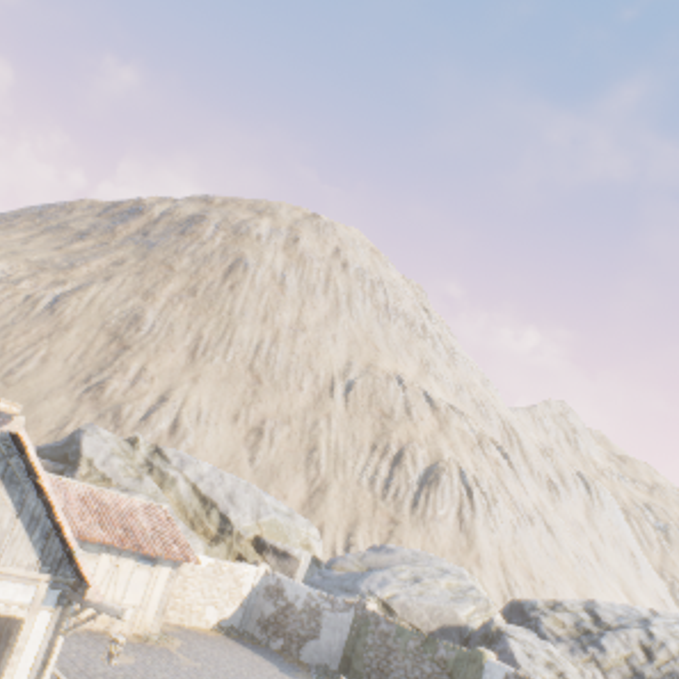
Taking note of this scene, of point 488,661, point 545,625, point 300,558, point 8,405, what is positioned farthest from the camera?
point 300,558

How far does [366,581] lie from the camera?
34.2 m

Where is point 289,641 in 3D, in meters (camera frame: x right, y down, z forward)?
(-2.16, 13.41, 32.41)

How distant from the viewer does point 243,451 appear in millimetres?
61522

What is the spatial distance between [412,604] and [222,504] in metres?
11.4

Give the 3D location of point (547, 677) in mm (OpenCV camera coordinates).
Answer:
(7821, 12713, 27057)

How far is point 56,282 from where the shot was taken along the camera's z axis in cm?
7825

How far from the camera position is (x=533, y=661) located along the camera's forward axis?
2787 centimetres

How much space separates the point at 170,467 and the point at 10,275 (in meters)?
48.7

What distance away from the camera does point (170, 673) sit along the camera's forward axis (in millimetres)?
23490

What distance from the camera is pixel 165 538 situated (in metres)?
28.2

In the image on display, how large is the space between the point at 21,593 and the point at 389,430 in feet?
185

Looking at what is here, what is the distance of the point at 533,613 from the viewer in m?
33.9

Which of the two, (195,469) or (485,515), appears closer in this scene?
(195,469)

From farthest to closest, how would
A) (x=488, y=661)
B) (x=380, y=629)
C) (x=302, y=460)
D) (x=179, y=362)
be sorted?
(x=179, y=362), (x=302, y=460), (x=380, y=629), (x=488, y=661)

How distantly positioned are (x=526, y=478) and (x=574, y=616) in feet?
150

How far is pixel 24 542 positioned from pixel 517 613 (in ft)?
84.8

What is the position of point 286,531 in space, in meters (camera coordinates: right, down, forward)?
(-2.73, 10.35, 39.18)

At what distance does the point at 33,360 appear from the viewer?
64.6 m

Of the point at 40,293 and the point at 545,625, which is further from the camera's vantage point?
the point at 40,293

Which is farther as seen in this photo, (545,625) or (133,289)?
(133,289)

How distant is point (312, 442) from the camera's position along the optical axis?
214ft

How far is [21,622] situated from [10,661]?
761 millimetres
